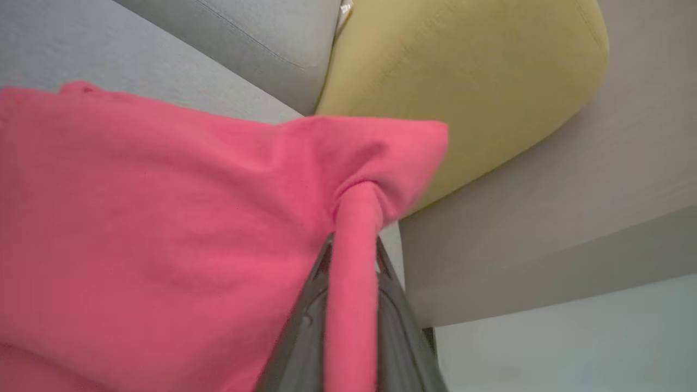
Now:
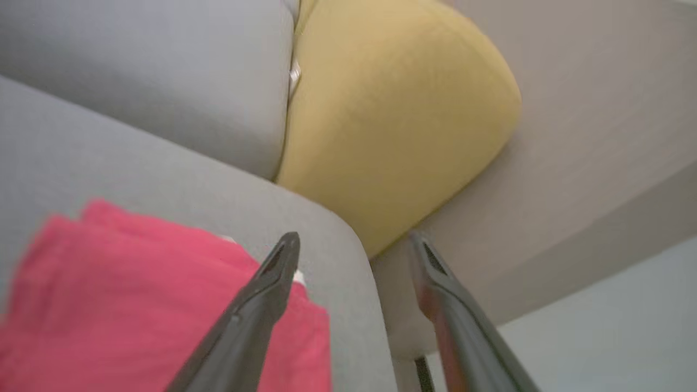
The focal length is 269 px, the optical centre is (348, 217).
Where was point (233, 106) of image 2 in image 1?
[278, 30]
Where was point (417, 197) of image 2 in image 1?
[462, 159]
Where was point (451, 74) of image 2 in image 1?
[534, 10]
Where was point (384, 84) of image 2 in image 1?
[453, 13]
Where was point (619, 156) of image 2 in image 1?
out of view
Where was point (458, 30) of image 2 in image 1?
out of view
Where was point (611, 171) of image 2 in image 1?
out of view
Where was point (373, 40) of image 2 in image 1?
out of view
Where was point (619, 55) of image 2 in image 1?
out of view
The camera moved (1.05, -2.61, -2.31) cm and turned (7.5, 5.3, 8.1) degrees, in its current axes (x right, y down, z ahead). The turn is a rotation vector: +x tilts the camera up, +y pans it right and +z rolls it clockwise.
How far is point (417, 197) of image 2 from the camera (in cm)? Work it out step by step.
Same point in image 1: (462, 159)
Lens distortion: small
Corrected for the turn = (462, 159) rotated by (-7.5, -5.3, -8.1) degrees = (425, 183)
Shift in y = 183 - 197 = -14 px
Pixels from centre = 183 - 217 = -34 px
Depth = (focal length * move down - pixels from centre * move ahead) / shift = (269 * (-2.61) - (-34) * (-2.31)) / (-14) = (-702.09 - 78.54) / (-14) = -780.63 / (-14) = 55.8 cm
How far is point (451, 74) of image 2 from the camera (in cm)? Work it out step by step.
Same point in image 1: (534, 10)
Lens distortion: too large to triangulate
Depth by eye: about 37.9 cm
